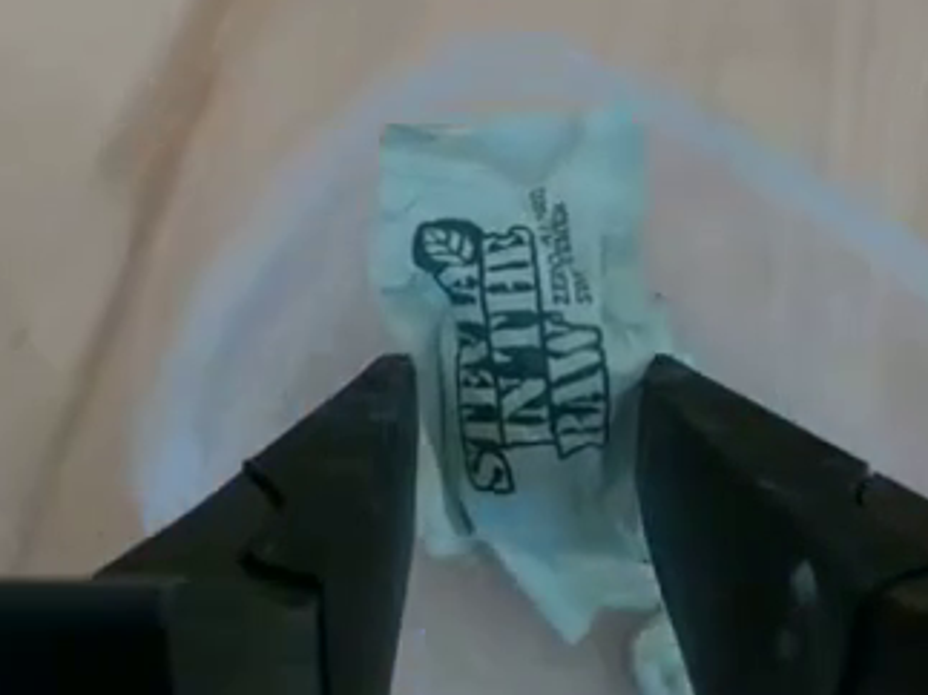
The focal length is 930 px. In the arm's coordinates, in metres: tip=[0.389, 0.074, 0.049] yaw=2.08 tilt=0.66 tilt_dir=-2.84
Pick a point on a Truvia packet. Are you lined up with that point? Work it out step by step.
Truvia packet: pixel (530, 357)
Spot straight below the gripper: (519, 396)
Error right in the picture ~ 0.001 m
Error up in the picture ~ 0.003 m
Picture right, in the arm's axes = (cos(yaw), sin(yaw)) = (cos(2.08), sin(2.08)) = (-0.487, 0.873)
Picture up, in the arm's axes = (-sin(yaw), cos(yaw)) = (-0.873, -0.487)
Move = error right * picture right + error up * picture up = 0.001 * (-0.487, 0.873) + 0.003 * (-0.873, -0.487) = (-0.003, -0.001) m
Goal = tip + move = (0.389, 0.074) + (-0.003, -0.001) = (0.386, 0.073) m
Length of the move = sqrt((-0.003)**2 + (-0.001)**2) = 0.003 m
Lined up (within 0.02 m)? 0.003 < 0.02, so yes
